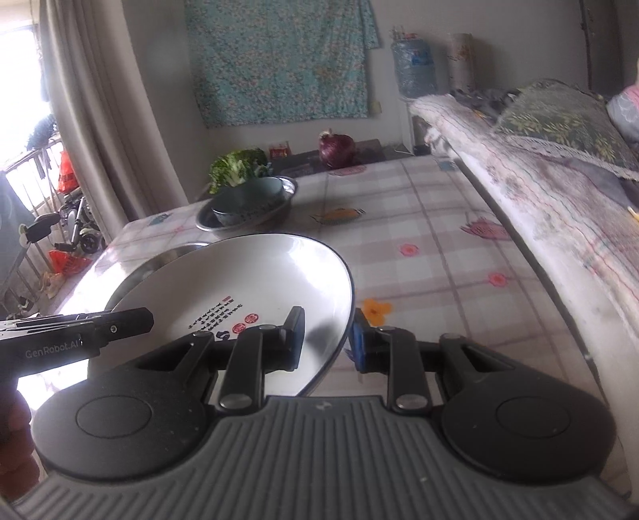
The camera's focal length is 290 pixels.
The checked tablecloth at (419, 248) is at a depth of 0.330m.
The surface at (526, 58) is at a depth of 1.468m.
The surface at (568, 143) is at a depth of 0.339m.
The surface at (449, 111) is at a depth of 0.566m.
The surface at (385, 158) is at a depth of 0.723m.
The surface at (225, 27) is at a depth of 1.618m.
